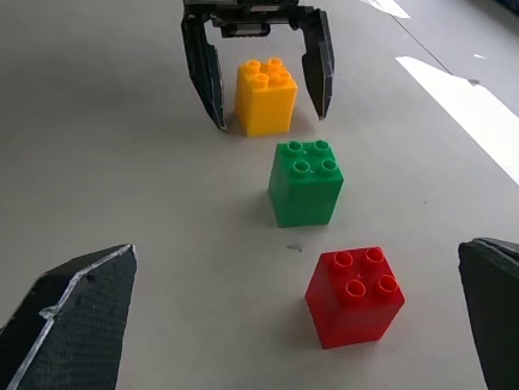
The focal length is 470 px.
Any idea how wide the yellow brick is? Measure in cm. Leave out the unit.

3.7

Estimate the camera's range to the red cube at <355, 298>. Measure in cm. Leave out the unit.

18.5

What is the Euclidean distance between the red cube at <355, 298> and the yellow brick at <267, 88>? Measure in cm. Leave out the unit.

14.6

